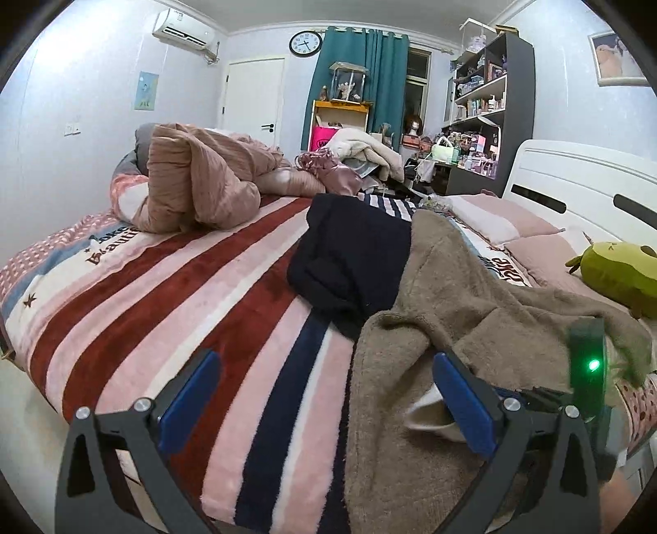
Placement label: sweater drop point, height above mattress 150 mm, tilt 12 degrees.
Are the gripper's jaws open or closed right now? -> The gripper is open, with its jaws spread wide apart.
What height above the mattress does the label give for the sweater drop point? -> The label gives a height of 150 mm above the mattress.
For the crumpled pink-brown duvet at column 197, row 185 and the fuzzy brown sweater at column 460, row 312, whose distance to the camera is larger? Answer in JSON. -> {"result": "crumpled pink-brown duvet"}
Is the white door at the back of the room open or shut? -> shut
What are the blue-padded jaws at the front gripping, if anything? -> nothing
